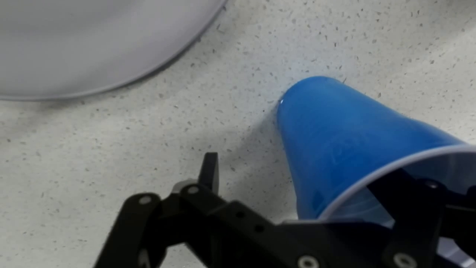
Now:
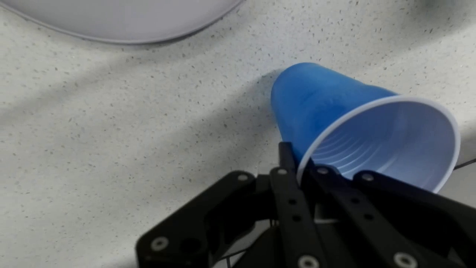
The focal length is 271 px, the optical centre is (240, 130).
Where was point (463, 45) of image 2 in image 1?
out of view
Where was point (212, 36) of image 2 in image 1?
[192, 65]
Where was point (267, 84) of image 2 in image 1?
[276, 110]
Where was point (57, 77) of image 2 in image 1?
[14, 150]
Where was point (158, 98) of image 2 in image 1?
[142, 152]
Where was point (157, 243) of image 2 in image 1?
on the gripper
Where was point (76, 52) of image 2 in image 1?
[27, 116]
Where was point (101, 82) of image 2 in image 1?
[68, 146]
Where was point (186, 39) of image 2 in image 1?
[159, 75]
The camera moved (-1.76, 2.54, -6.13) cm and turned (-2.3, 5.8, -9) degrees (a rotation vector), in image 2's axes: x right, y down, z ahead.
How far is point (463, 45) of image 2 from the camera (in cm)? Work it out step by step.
In image 1: out of view, so can't triangulate
Depth by eye: about 28.6 cm
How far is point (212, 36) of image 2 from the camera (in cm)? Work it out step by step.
In image 1: (192, 65)
Lens distortion: small
With the camera's turn undone = (192, 65) rotated by (2.3, -5.8, 9) degrees = (175, 43)
Disparity in x = 175 - 212 = -37 px
Pixels from centre = 175 - 240 = -65 px
Depth = (focal length * move right - pixels from centre * move ahead) / disparity = (271 * (-1.76) - (-65) * (-6.13)) / (-37) = (-476.96 - 398.45) / (-37) = -875.41 / (-37) = 23.7 cm
